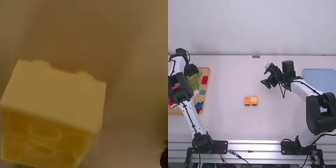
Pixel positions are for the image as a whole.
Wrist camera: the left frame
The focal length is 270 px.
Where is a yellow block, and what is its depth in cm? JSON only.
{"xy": [52, 113], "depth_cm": 8.7}
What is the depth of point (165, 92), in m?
0.12
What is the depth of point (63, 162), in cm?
10.1
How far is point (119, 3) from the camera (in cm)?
10.8
